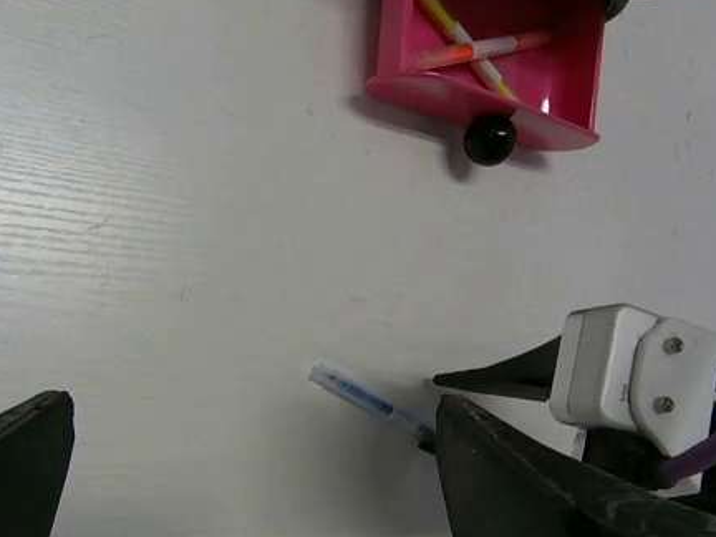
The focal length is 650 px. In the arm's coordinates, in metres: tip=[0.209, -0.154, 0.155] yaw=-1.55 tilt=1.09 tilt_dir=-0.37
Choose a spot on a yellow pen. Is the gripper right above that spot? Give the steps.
Yellow pen: at (449, 29)
Spot straight below the gripper: (59, 396)
Gap right in the picture ≈ 0.207 m
Gap up in the picture ≈ 0.210 m
Picture right, in the arm's axes = (cos(yaw), sin(yaw)) = (cos(-1.55), sin(-1.55)) = (0.021, -1.000)
Picture up, in the arm's axes = (-sin(yaw), cos(yaw)) = (1.000, 0.021)
Move = gap right × picture right + gap up × picture up = 0.207 × (0.021, -1.000) + 0.210 × (1.000, 0.021) = (0.214, -0.203) m
New position = tip + move = (0.209, -0.154) + (0.214, -0.203) = (0.423, -0.357) m
Length of the move = √(0.214² + (-0.203)²) = 0.295 m
Lined up (within 0.02 m)? 0.295 ≥ 0.02, so no
